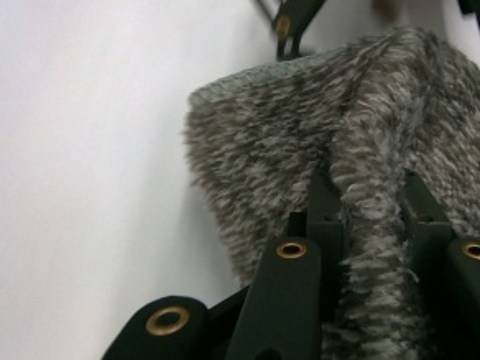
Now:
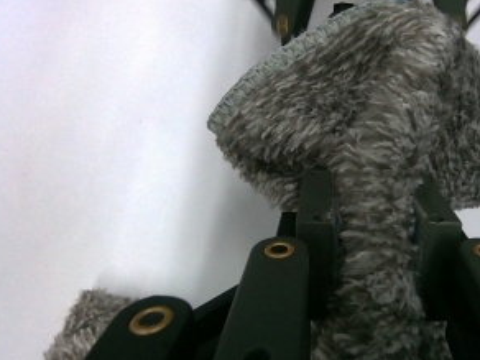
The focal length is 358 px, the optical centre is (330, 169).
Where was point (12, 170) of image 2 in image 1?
out of view
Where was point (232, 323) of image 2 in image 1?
on the gripper
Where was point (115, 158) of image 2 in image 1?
[88, 223]
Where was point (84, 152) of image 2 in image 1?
[44, 216]
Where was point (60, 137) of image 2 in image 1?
[10, 196]
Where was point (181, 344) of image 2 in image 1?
on the gripper
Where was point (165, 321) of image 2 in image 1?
on the gripper
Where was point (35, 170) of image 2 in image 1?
out of view
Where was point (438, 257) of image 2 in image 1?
on the gripper
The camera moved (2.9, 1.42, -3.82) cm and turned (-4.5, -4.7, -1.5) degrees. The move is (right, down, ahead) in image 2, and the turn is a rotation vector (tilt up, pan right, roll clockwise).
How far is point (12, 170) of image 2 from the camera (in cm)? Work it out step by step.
Same point in image 1: out of view, so can't triangulate
Estimated depth ≈ 19.5 cm
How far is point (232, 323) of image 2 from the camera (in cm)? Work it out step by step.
Same point in image 1: it moves with the camera, so can't triangulate
Estimated depth ≈ 5.2 cm
